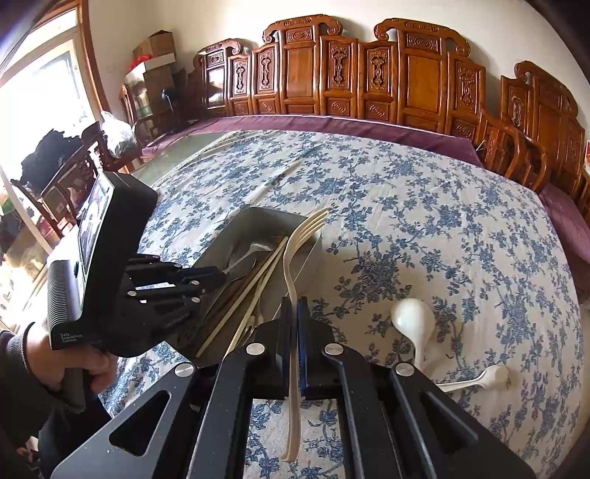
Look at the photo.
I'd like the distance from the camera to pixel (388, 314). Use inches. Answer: 9.4 inches
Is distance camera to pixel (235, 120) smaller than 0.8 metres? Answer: no
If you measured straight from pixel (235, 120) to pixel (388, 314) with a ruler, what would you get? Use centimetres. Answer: 148.2 centimetres
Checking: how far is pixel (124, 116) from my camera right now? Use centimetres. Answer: 129.7 centimetres
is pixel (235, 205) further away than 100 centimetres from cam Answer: no
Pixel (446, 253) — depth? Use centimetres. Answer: 28.0 centimetres
